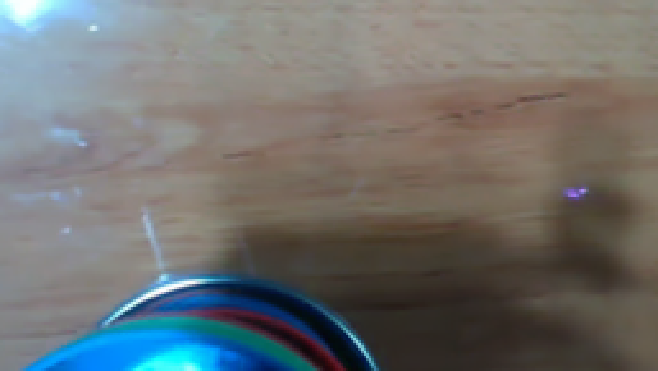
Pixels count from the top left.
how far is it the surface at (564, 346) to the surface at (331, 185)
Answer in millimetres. 109
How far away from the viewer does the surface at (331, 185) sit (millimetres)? 431
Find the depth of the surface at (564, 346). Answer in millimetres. 455
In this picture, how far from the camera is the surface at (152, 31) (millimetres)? 413
